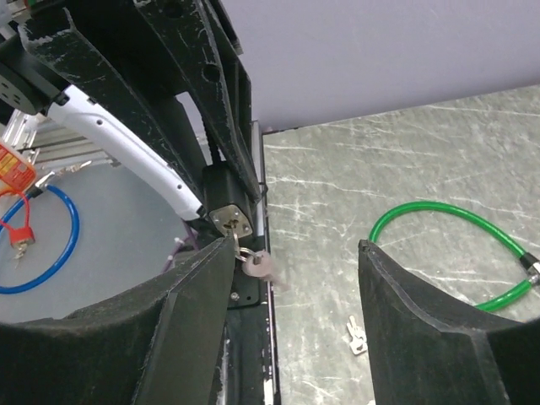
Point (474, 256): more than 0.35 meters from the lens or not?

Yep

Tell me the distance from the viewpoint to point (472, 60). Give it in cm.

66.6 centimeters

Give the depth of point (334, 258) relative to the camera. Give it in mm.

560 millimeters

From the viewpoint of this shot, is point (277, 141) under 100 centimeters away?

Yep

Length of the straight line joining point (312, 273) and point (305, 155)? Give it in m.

0.243 meters

